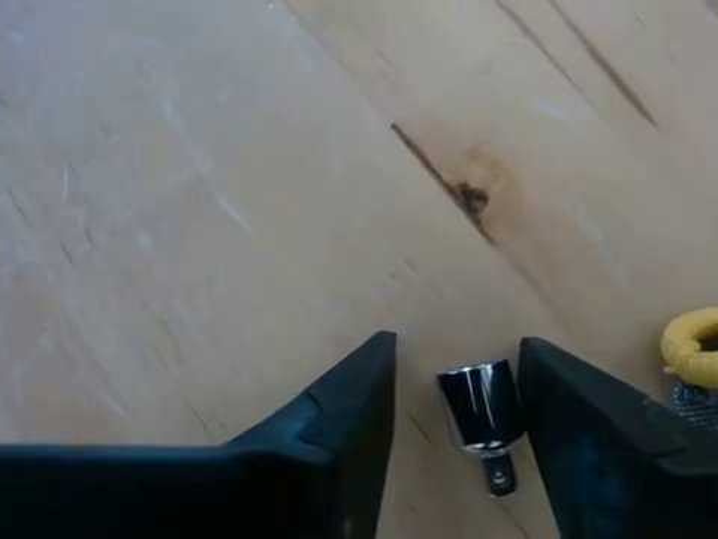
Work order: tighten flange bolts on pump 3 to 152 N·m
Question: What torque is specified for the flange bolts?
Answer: The flange bolts are to be tightened to 152 N·m.

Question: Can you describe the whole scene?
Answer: A pale, worn wooden surface with scratches, cracks and a knot fills most of the view. Two dark gripper fingers reach in from the bottom, with a shiny metal piece between them. Part of a yellow looped object is visible at the right edge.

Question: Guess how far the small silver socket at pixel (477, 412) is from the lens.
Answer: 9.2 cm

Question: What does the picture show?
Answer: A shiny metal socket-like piece sits between two dark gripper fingers over a scratched wooden surface.

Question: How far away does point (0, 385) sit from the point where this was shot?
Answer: 10.2 cm

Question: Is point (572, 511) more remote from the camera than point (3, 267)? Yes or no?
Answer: no

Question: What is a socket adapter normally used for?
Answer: Connecting sockets to drive tools

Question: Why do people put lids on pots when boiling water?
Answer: A lid traps heat, so the water boils faster.

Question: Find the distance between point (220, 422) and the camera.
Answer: 9.8 cm

